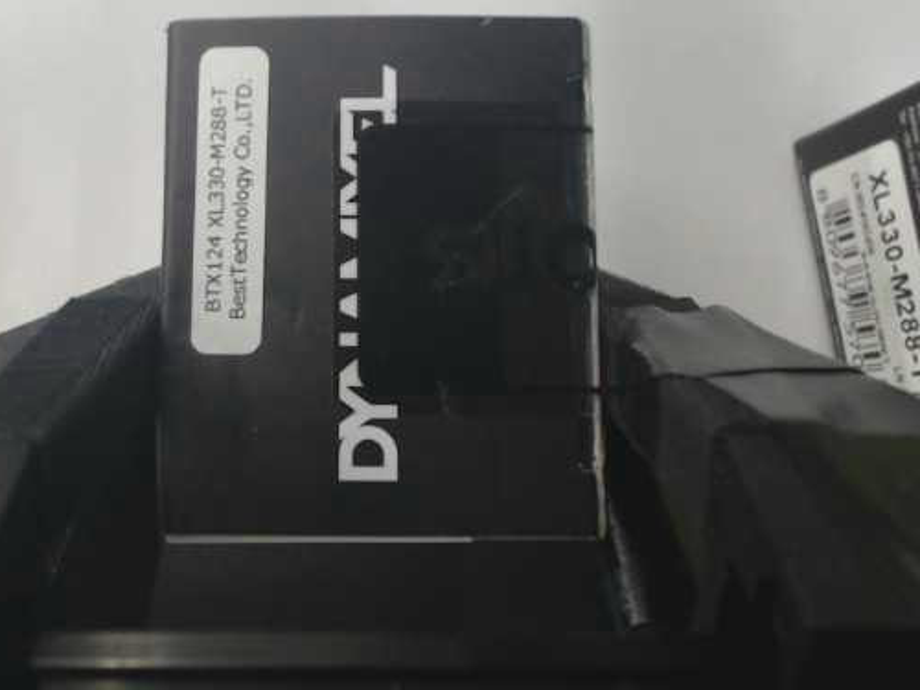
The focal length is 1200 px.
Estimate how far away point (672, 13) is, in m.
0.20
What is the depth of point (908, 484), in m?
0.08
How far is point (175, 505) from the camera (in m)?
0.12
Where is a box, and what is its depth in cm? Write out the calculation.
Position in the image: (381, 262)
Endpoints: (379, 19), (379, 536)
Apparent size = 536 - 19 = 517 px
True size ~ 5.6 cm
Distance = focal length * true size / apparent size = 1200 * 5.6 / 517 = 13.0 cm
